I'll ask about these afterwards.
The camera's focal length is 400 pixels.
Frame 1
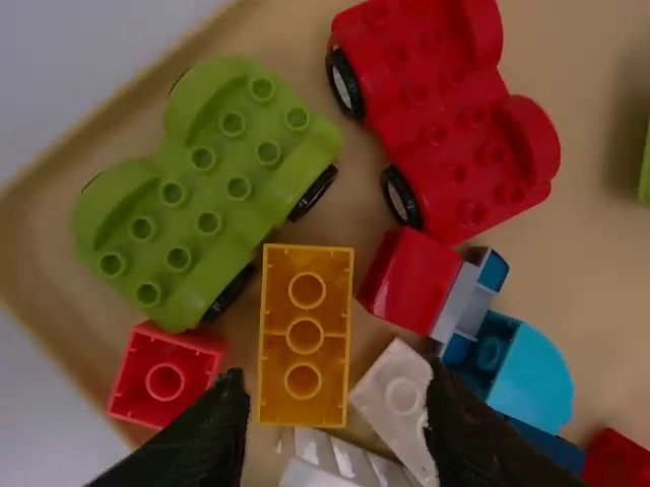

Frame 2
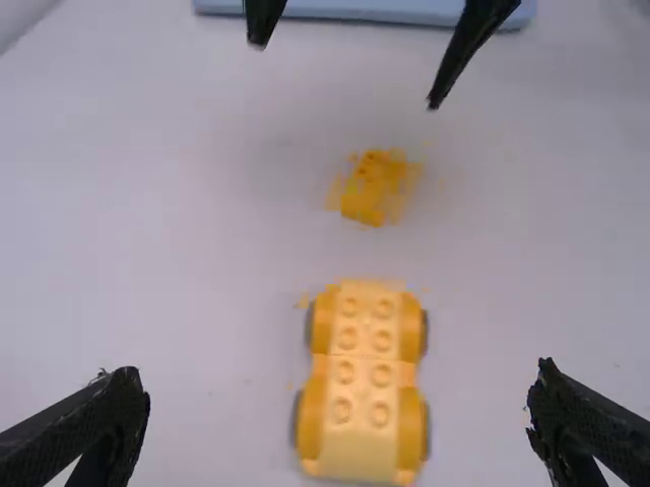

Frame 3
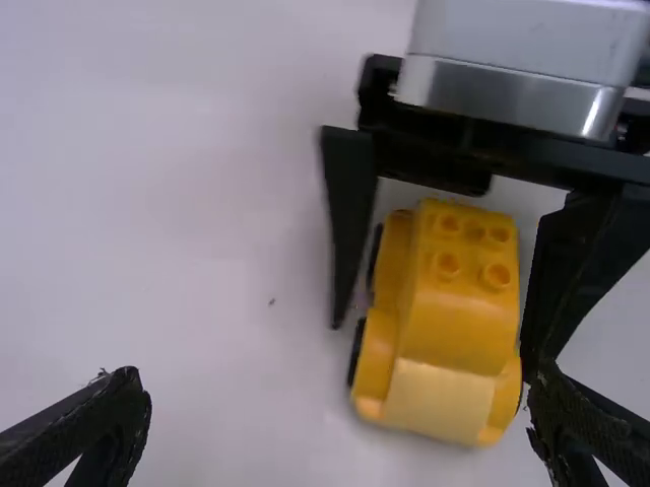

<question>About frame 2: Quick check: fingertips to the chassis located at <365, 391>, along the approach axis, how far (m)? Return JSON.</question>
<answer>{"value_m": 0.055}</answer>
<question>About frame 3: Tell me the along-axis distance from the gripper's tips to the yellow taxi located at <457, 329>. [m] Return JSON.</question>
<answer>{"value_m": 0.026}</answer>
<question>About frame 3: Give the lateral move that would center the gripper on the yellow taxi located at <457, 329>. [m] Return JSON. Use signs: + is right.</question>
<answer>{"right_m": 0.037}</answer>
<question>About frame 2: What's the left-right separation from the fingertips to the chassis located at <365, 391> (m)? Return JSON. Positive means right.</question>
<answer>{"right_m": 0.013}</answer>
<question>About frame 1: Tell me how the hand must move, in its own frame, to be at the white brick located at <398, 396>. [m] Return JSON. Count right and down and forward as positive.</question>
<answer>{"right_m": 0.023, "down_m": 0.041, "forward_m": 0.037}</answer>
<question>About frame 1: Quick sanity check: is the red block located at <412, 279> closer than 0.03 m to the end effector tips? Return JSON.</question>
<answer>{"value": false}</answer>
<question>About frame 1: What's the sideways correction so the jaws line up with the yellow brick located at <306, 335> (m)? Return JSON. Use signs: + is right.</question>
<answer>{"right_m": -0.010}</answer>
